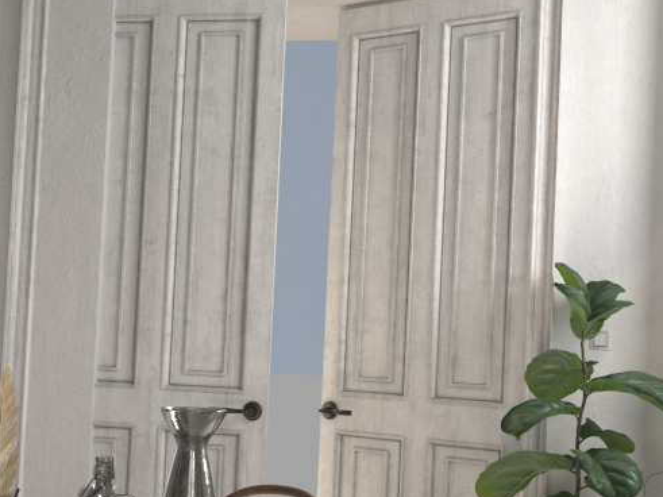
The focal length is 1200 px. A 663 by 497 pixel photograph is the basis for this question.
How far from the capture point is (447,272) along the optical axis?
504 cm

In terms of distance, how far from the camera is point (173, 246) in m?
5.21

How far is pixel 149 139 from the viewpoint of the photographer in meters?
5.26

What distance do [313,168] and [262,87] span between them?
137 feet

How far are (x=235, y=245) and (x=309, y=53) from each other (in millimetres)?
41207

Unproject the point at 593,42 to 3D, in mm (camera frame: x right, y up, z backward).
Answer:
(1047, 821, -4775)

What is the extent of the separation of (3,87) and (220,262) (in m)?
1.29

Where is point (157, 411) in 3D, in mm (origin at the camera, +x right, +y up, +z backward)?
(-745, -698, -5146)

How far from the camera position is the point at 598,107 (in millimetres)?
4745

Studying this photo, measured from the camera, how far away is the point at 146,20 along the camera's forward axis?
5.33 meters

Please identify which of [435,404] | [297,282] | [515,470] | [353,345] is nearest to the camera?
[515,470]

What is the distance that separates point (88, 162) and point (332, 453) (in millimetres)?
1669

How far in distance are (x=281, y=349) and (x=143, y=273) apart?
4239 cm

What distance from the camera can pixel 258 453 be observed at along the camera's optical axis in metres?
5.01

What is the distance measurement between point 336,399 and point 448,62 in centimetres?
155

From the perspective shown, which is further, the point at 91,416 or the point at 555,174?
the point at 91,416

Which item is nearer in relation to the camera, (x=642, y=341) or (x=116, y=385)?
(x=642, y=341)

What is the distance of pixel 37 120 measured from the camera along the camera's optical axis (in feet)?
17.7

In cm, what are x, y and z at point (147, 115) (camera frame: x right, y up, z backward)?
(-80, 58, -529)

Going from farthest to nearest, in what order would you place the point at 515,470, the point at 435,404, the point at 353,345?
the point at 353,345
the point at 435,404
the point at 515,470

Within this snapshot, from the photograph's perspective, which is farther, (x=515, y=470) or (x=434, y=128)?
(x=434, y=128)

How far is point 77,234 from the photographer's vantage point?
5295 mm

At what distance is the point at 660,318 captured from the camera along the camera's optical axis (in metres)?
4.61
